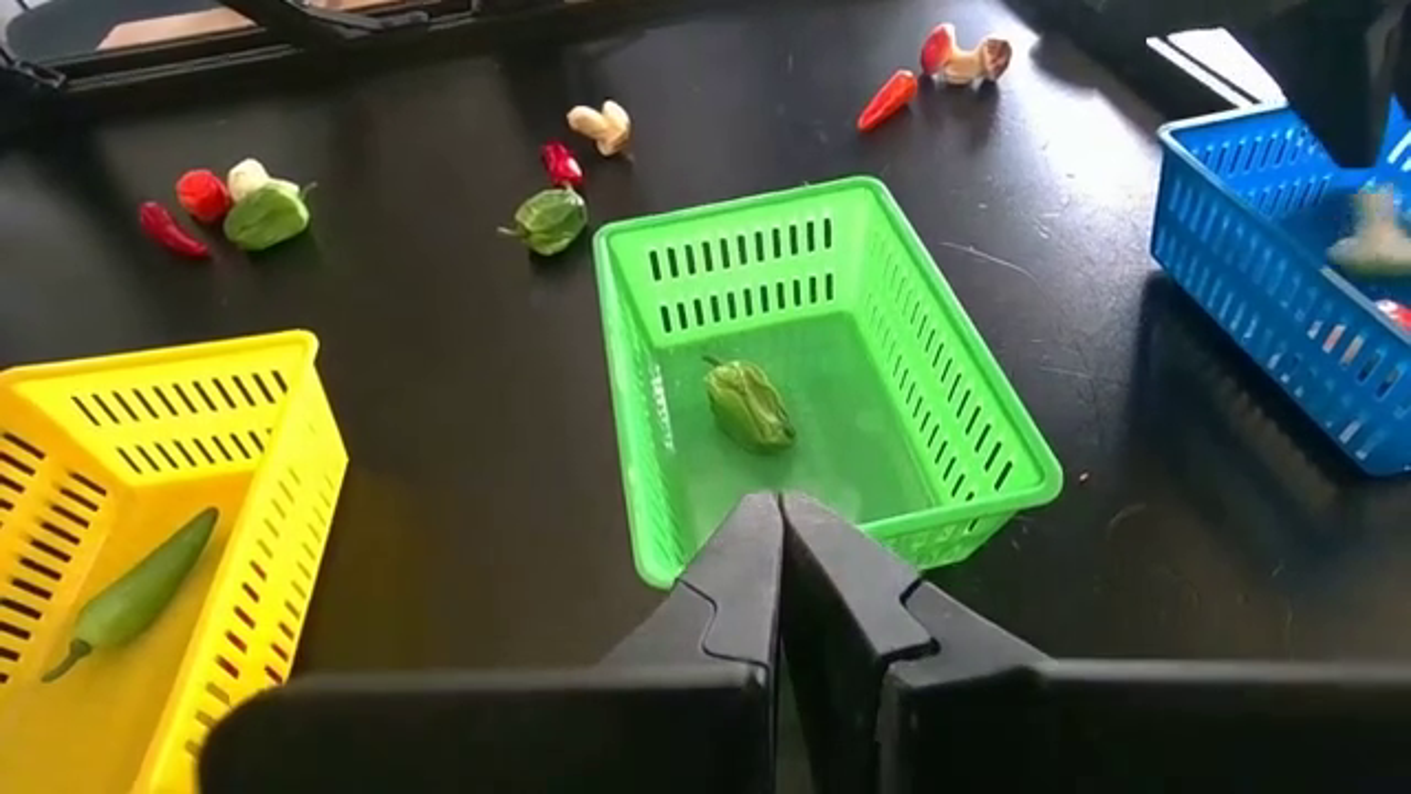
Operator: how far away is the green basket from the camera in this shot
No need to be exact.
Robot: Close to 29 cm.
Operator: Looking at the picture, what's the actual width of the green chilli? No need to be exact.
Robot: About 2 cm, judging by the image.
Operator: Say the depth of the green chilli. No need to be exact.
Robot: Around 24 cm.
Operator: How far would I have to move to get from the green chilli at (x=133, y=589) to the green basket at (x=827, y=376) in a straight line? No need to be exact.
Robot: Looks like 26 cm.
